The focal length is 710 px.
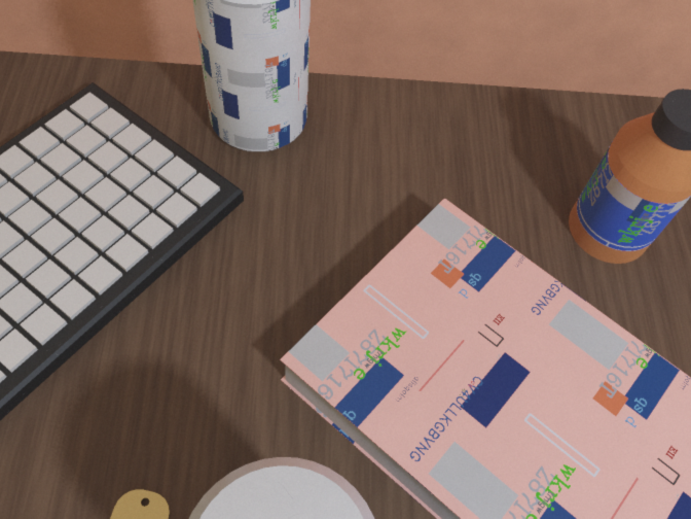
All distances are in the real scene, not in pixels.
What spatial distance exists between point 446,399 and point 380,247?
11.1 cm

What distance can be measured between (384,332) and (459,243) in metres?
0.071

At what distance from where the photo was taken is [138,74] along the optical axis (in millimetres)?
484

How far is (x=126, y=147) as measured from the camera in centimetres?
43.2

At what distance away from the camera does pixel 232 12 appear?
35.8cm

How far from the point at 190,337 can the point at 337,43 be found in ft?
1.512

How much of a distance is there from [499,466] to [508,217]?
0.168 meters

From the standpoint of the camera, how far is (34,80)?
0.475m

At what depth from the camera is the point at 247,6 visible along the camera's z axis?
353 millimetres

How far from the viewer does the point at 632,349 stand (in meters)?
0.373

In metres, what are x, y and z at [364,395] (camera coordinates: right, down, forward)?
(0.009, 0.067, 0.350)

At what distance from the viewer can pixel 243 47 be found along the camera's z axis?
0.377 meters

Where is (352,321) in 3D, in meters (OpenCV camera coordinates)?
(0.004, 0.032, 0.370)

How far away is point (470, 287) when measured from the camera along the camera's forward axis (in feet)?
1.263

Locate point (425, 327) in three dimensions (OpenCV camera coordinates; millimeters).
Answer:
(42, 36, 371)

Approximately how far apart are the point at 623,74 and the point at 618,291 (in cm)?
44.8

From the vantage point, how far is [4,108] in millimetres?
462
